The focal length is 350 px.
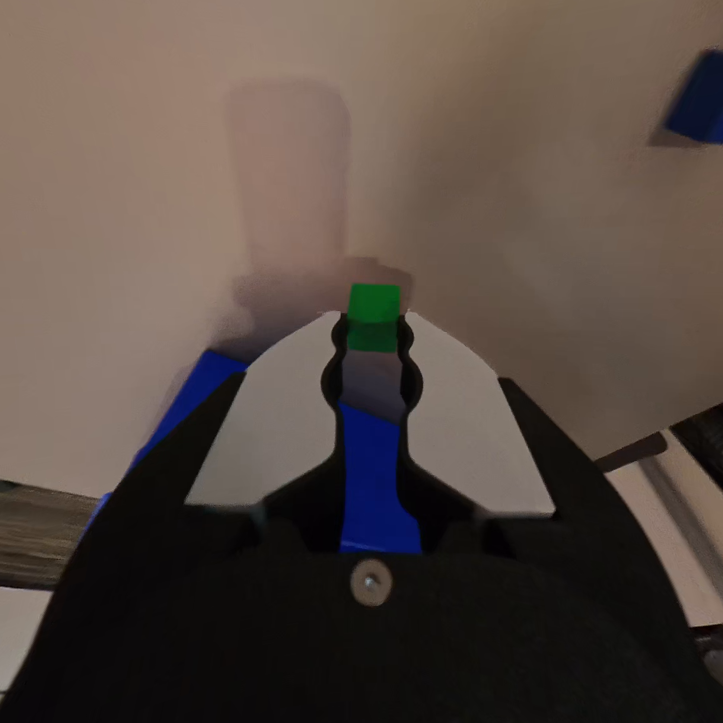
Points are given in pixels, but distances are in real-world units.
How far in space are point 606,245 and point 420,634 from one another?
201 millimetres

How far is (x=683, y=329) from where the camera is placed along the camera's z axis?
0.216 metres

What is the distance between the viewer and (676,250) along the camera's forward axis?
0.575 ft

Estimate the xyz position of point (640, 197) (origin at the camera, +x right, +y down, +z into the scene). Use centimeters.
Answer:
(13.4, -7.9, 15.6)

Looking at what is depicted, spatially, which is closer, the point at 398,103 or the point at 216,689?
the point at 216,689

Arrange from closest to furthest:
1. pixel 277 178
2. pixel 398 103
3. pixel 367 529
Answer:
pixel 398 103 → pixel 277 178 → pixel 367 529

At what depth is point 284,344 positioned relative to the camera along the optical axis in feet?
0.347

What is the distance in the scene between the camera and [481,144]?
0.142m

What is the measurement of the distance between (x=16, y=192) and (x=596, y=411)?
38.9 centimetres

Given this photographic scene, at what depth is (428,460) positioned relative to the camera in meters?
0.072

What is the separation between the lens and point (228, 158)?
0.149m

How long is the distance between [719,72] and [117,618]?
22.1cm

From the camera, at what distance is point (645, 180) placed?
151 mm

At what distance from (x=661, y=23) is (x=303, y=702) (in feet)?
0.680

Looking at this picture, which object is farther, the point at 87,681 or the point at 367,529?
the point at 367,529

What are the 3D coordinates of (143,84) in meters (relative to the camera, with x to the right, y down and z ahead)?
(-0.083, -0.106, 0.131)

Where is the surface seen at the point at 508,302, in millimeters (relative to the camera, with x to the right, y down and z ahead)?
(88, -36, 203)

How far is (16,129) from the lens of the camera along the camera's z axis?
0.143 meters

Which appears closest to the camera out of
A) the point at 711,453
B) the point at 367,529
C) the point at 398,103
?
the point at 398,103

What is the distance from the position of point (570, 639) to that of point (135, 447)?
14.14 inches

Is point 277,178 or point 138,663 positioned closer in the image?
point 138,663

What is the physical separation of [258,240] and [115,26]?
87 mm

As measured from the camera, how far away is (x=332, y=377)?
9.7 centimetres
